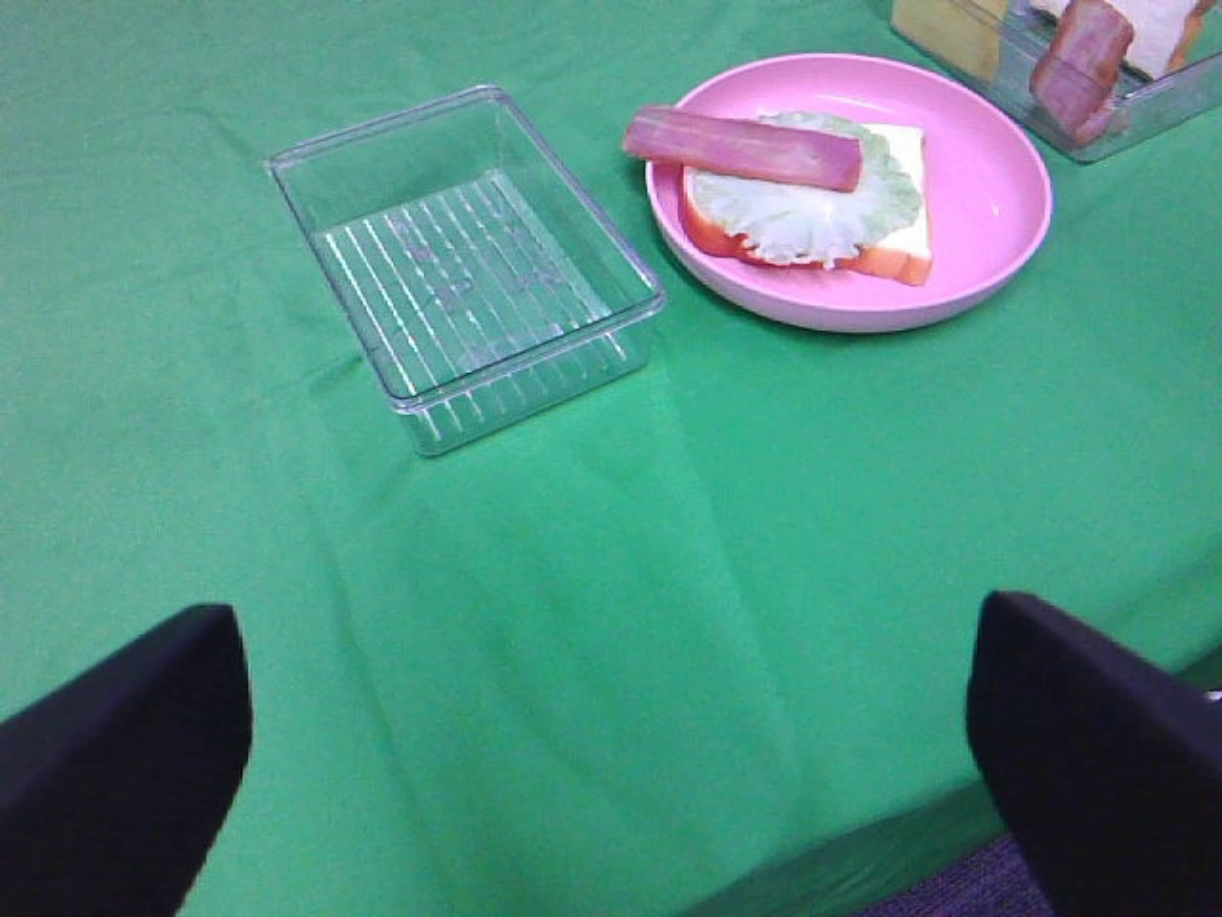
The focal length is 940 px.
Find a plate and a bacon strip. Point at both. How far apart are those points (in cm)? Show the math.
Plate: at (986, 180), depth ≈ 52.4 cm
Bacon strip: at (663, 134), depth ≈ 51.4 cm
Offset in the image plane ≈ 18.0 cm
Depth offset = 52.4 - 51.4 = 1.0 cm
Total distance = sqrt(offset in the image plane^2 + depth offset^2) = sqrt(18.0^2 + 1.0^2) = 18.0 cm
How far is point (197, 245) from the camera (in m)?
0.519
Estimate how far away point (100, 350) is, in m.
0.474
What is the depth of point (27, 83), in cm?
61.5
